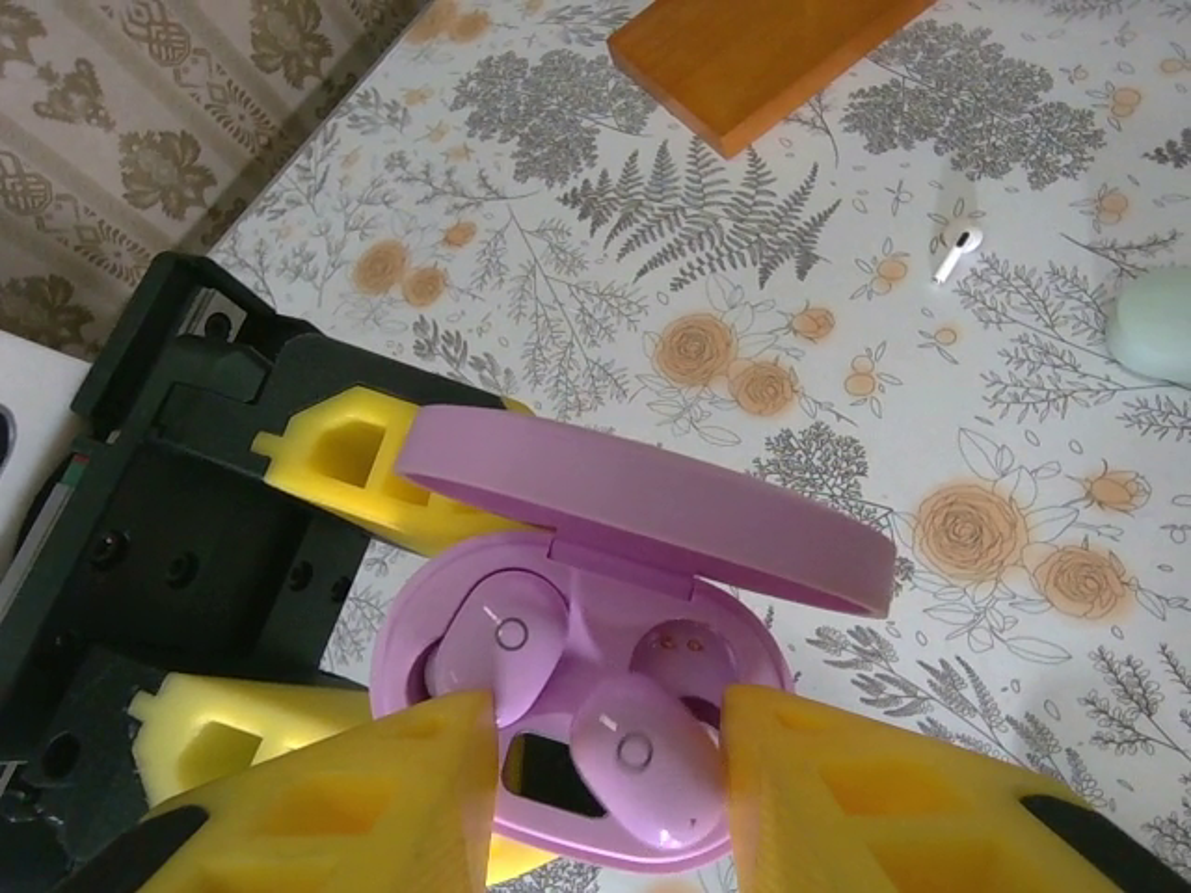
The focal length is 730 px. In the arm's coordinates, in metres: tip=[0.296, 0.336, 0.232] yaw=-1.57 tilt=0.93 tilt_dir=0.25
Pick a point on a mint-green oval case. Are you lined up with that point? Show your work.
Mint-green oval case: pixel (1158, 322)
Going straight down, the gripper lands at: (610, 722)
Gap right in the picture ≈ 0.159 m
Gap up in the picture ≈ 0.147 m
Picture right, in the arm's axes = (cos(yaw), sin(yaw)) = (cos(-1.57), sin(-1.57)) = (0.001, -1.000)
Picture up, in the arm's axes = (-sin(yaw), cos(yaw)) = (1.000, 0.001)
Move = gap right · picture right + gap up · picture up = 0.159 · (0.001, -1.000) + 0.147 · (1.000, 0.001) = (0.147, -0.159) m
Goal = tip + move = (0.296, 0.336) + (0.147, -0.159) = (0.443, 0.177) m
Length of the move = √(0.147² + (-0.159)²) = 0.217 m
Lined up (within 0.02 m)? 0.217 ≥ 0.02, so no
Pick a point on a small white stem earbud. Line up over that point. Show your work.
Small white stem earbud: pixel (959, 252)
Going straight down, the gripper lands at: (610, 722)
Gap right in the picture ≈ 0.104 m
Gap up in the picture ≈ 0.207 m
Picture right, in the arm's axes = (cos(yaw), sin(yaw)) = (cos(-1.57), sin(-1.57)) = (0.001, -1.000)
Picture up, in the arm's axes = (-sin(yaw), cos(yaw)) = (1.000, 0.001)
Move = gap right · picture right + gap up · picture up = 0.104 · (0.001, -1.000) + 0.207 · (1.000, 0.001) = (0.207, -0.104) m
Goal = tip + move = (0.296, 0.336) + (0.207, -0.104) = (0.503, 0.232) m
Length of the move = √(0.207² + (-0.104)²) = 0.232 m
Lined up to begin with (within 0.02 m)? 0.232 ≥ 0.02, so no
